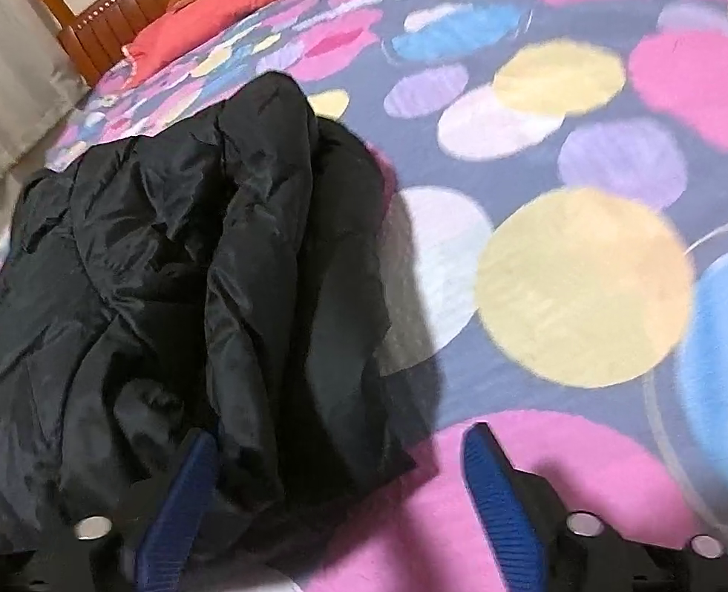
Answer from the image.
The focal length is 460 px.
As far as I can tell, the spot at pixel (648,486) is 12.7 centimeters from the camera.
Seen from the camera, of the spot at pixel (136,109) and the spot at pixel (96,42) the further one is the spot at pixel (96,42).
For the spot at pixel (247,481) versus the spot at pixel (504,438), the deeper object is the spot at pixel (504,438).
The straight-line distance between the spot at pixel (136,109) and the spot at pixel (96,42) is 96.9 centimeters.
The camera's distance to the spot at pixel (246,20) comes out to 106.6 centimeters.
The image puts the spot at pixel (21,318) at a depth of 16.1 centimeters.
